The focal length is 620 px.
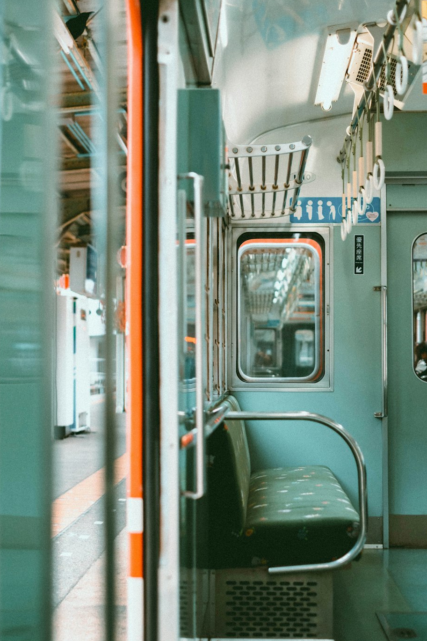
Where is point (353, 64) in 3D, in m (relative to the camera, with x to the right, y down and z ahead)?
(0.81, -1.49, 3.62)

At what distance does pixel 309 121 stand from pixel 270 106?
517 mm

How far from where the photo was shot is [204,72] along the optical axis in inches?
88.7

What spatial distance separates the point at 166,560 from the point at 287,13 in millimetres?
2847

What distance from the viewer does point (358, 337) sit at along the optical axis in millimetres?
4448

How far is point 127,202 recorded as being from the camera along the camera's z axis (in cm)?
167

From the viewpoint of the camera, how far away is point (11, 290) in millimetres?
773

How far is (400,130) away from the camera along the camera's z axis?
4430 mm

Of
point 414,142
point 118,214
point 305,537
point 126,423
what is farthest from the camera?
point 414,142

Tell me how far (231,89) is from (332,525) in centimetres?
251

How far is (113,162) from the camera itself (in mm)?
1362

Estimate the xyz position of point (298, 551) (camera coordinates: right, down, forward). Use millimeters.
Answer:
(391, 1060, 2849)

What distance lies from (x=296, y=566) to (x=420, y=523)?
191cm

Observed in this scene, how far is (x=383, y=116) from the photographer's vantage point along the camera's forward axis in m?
4.35

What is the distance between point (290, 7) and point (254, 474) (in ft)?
9.50

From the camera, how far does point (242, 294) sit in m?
4.60

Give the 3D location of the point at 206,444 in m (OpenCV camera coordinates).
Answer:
(-0.03, 0.53, 2.67)

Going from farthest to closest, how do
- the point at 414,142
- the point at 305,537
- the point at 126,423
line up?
the point at 414,142, the point at 305,537, the point at 126,423

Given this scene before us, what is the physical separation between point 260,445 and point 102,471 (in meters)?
3.29

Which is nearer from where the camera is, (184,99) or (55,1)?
(55,1)

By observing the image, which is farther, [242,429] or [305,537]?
[242,429]

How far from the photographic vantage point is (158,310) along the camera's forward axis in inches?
65.8

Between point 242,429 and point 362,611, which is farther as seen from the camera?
point 242,429
